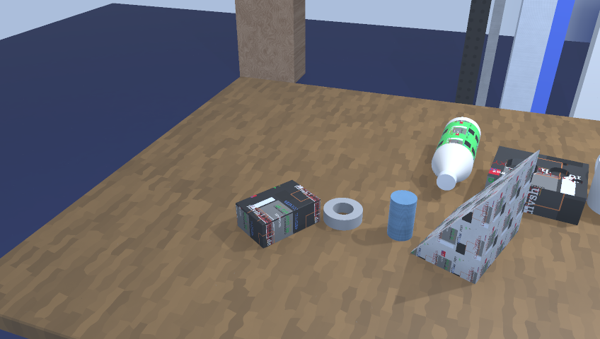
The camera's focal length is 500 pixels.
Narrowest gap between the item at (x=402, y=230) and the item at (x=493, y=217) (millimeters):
16
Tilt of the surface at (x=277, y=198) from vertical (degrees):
90
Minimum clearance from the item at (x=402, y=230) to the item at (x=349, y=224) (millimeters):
41
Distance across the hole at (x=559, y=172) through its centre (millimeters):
30
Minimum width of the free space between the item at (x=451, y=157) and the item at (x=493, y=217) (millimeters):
29
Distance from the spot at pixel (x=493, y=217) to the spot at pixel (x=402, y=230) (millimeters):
144
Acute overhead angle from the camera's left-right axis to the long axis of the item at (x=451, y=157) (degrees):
67
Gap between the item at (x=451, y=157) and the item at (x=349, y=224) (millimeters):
135
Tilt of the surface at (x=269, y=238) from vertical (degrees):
0
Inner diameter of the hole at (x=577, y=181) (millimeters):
17
